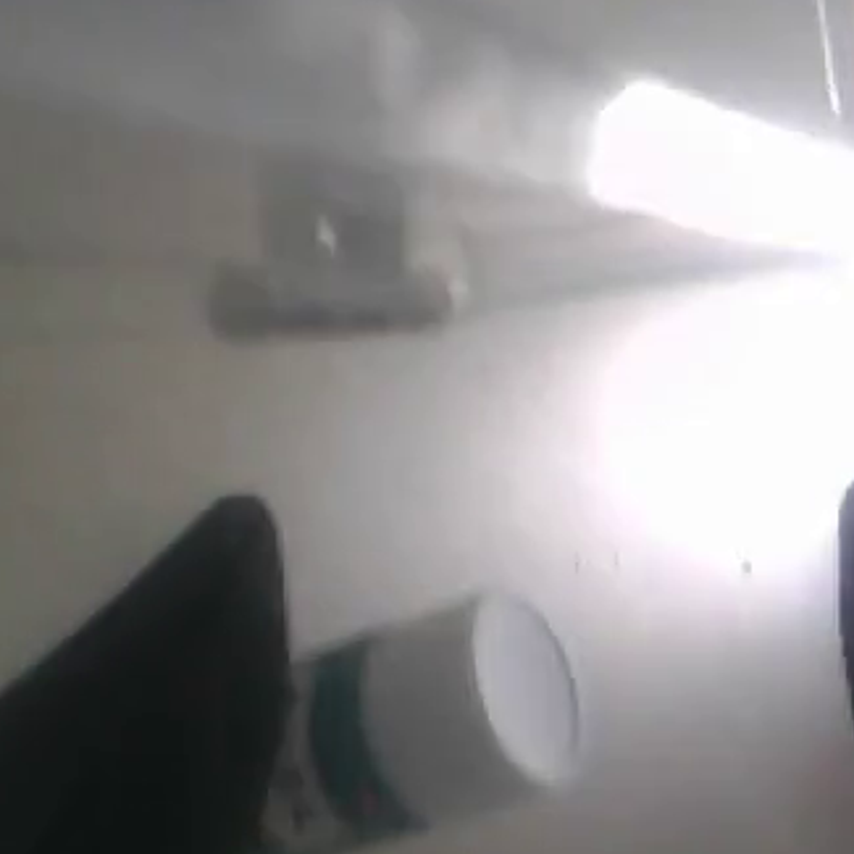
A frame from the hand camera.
Input: You're looking through the wrist camera. How would you move to aim straight at the bottle at pixel [427, 718]? Roughly is fine.
Output: Left by 22 mm, down by 71 mm.
Input: How much farther forward along the approach axis is the bottle at pixel [427, 718] than the fingertips? Roughly is fine.
Output: ~65 mm.
